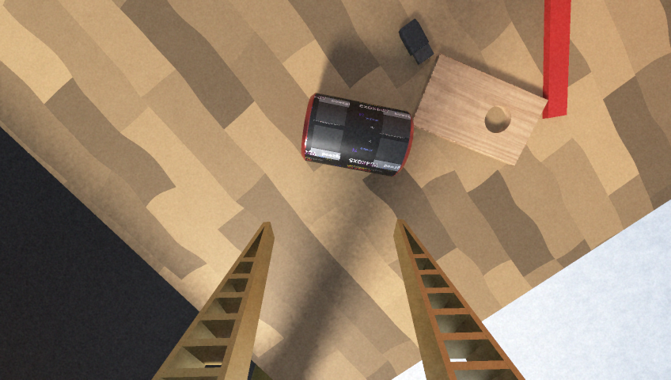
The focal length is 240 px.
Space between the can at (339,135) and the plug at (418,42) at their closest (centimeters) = 6.5 centimetres
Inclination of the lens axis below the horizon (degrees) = 78°
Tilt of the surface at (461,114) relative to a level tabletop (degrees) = 0°
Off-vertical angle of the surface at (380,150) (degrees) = 75°
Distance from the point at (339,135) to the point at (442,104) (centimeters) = 14.9 centimetres
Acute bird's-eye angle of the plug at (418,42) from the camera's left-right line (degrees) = 56°
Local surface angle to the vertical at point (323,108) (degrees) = 59°
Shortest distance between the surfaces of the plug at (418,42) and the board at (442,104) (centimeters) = 0.7 centimetres
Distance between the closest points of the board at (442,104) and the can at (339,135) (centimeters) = 1.5 centimetres
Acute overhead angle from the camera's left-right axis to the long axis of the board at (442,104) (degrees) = 20°
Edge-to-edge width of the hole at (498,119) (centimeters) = 3.4 centimetres
